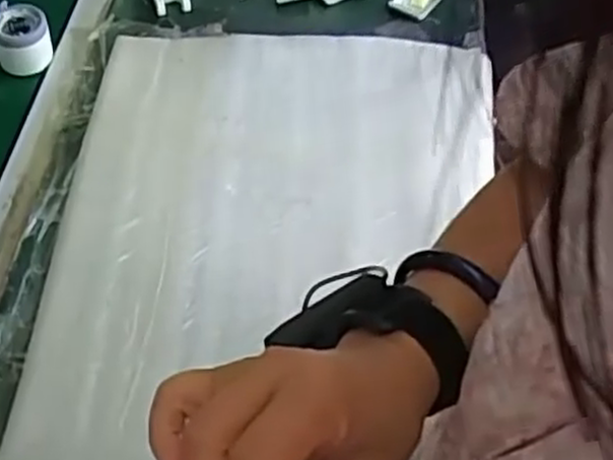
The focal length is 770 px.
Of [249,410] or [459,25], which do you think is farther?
[459,25]

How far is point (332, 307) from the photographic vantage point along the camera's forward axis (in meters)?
0.423

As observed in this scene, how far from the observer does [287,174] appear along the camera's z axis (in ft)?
2.344

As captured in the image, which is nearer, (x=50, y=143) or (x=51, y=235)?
(x=51, y=235)

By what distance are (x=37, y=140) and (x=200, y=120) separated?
16.4cm

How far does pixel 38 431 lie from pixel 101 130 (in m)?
0.295

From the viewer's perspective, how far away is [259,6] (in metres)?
0.871

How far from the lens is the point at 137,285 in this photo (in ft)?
2.085

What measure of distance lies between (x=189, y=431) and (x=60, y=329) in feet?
1.144

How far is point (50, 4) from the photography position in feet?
3.152

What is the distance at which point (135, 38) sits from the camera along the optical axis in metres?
0.804

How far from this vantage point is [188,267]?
0.649m

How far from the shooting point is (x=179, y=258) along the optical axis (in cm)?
65.1

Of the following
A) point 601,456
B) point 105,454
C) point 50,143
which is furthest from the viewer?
point 50,143

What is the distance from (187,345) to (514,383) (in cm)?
34.2

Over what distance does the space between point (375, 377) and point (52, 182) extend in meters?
0.447

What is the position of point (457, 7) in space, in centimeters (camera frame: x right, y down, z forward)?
(16.4, -25.2, 91.0)

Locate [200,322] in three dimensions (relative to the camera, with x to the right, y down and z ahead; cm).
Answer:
(-8.8, 7.6, 62.8)

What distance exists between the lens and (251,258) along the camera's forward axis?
0.665 m

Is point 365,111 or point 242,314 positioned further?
point 365,111

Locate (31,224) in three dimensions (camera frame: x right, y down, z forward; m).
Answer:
(-0.245, -0.004, 0.656)

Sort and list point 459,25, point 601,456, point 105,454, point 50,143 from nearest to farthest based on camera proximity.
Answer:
point 601,456 < point 105,454 < point 50,143 < point 459,25

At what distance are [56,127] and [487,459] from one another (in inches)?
21.93
